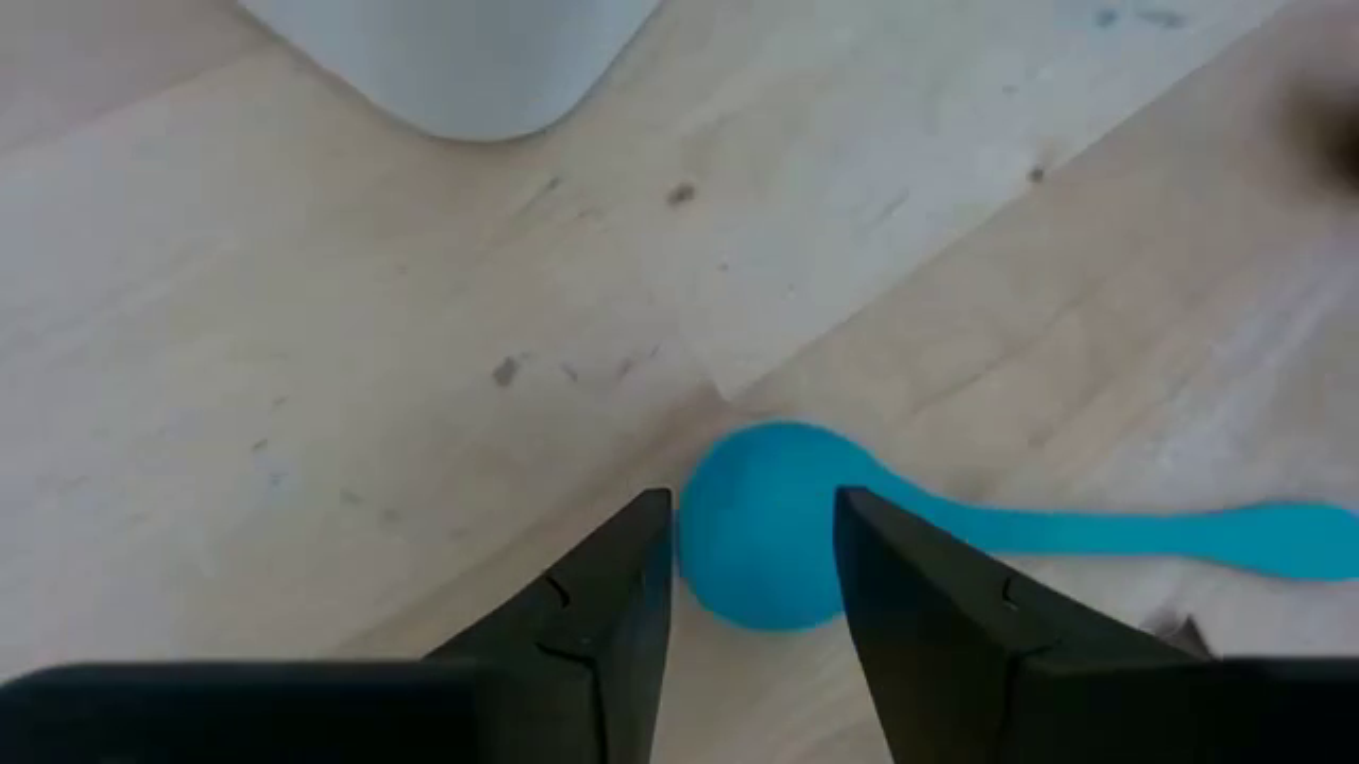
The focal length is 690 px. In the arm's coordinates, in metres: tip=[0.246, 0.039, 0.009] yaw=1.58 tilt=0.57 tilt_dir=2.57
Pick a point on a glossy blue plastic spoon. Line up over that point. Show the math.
Glossy blue plastic spoon: at (790, 527)
Going straight down, the gripper lands at: (734, 508)
Error right in the image ≈ 0.010 m
Error up in the image ≈ -0.003 m
Image right, in the arm's axes = (cos(yaw), sin(yaw)) = (cos(1.58), sin(1.58)) = (-0.009, 1.000)
Image up, in the arm's axes = (-sin(yaw), cos(yaw)) = (-1.000, -0.009)
Move = error right × image right + error up × image up = 0.010 × (-0.009, 1.000) + (-0.003) × (-1.000, -0.009) = (0.003, 0.010) m
Goal = tip + move = (0.246, 0.039) + (0.003, 0.010) = (0.249, 0.049) m
Length of the move = √(0.003² + 0.010²) = 0.010 m
Already lined up (within 0.02 m)? 0.010 < 0.02, so yes
